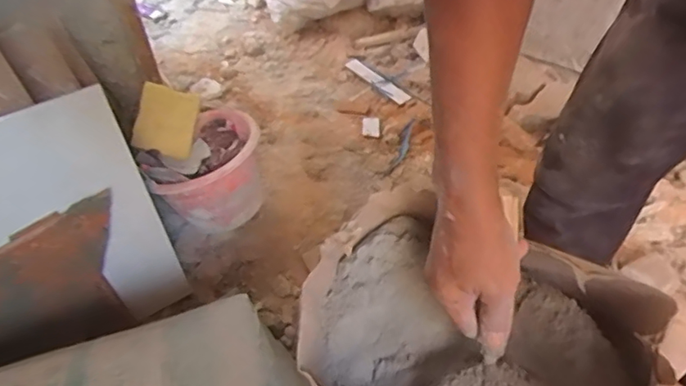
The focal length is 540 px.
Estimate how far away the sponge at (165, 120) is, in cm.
106.4
